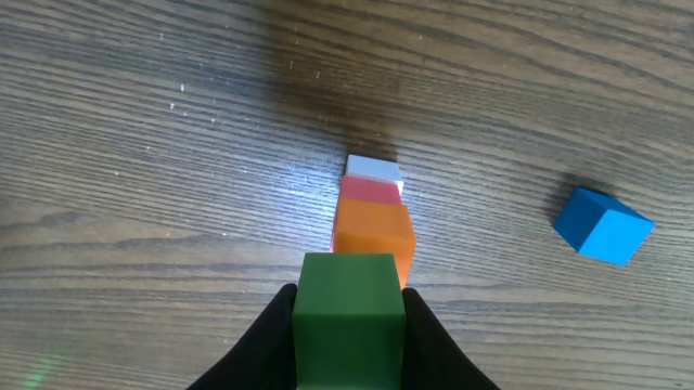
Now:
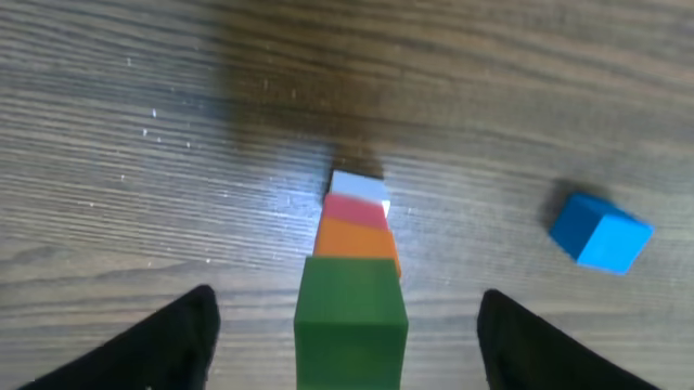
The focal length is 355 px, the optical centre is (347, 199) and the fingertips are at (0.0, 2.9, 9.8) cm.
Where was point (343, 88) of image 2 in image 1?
[365, 72]
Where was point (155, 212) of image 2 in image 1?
[177, 184]
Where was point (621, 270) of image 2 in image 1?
[621, 262]
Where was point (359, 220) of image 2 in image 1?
[374, 201]
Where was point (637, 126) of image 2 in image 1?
[645, 125]
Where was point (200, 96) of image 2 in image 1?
[227, 74]
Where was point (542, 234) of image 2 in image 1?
[547, 225]
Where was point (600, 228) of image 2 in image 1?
[602, 221]
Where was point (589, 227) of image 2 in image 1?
[592, 221]
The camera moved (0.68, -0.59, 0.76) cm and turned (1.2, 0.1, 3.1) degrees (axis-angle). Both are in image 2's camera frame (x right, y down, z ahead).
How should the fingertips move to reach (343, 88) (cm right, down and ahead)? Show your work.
Same point in image 1: (365, 72)
Lens distortion: small
Without the rotation = (365, 72) rotated by (-1.2, -0.1, -3.1) degrees = (358, 80)
Shift in x = 358 - 343 = 15 px
Pixels from centre = 358 - 347 = 11 px
Depth = (focal length × move right - pixels from centre × move ahead) / shift = (355 × 0.68 - 11 × 0.76) / 15 = (241.4 - 8.36) / 15 = 233.04 / 15 = 15.5 cm
Right of the camera = (x - centre x) × depth / focal length = (343 - 347) × 15.5 / 355 = -0.2 cm
Down from the camera = (y - centre y) × depth / focal length = (88 - 199) × 15.5 / 355 = -4.8 cm
From the fingertips = (right, down, depth) - fingertips = (-0.2, -4.8, 15.5) - (0.0, 2.9, 9.8) = (-0.2, -7.7, 5.7) cm
Would closing now pinch that exact spot? no
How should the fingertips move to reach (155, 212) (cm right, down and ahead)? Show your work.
Same point in image 1: (177, 184)
Lens distortion: small
Without the rotation = (177, 184) rotated by (-1.2, -0.1, -3.1) degrees = (176, 201)
Shift in x = 176 - 155 = 21 px
Pixels from centre = 176 - 347 = -171 px
Depth = (focal length × move right - pixels from centre × move ahead) / shift = (355 × 0.68 - (-171) × 0.76) / 21 = (241.4 - (-129.96)) / 21 = 371.36 / 21 = 17.7 cm
Right of the camera = (x - centre x) × depth / focal length = (155 - 347) × 17.7 / 355 = -9.6 cm
Down from the camera = (y - centre y) × depth / focal length = (212 - 199) × 17.7 / 355 = 0.6 cm
From the fingertips = (right, down, depth) - fingertips = (-9.6, 0.6, 17.7) - (0.0, 2.9, 9.8) = (-9.6, -2.3, 7.9) cm
Would closing now pinch that exact spot? no
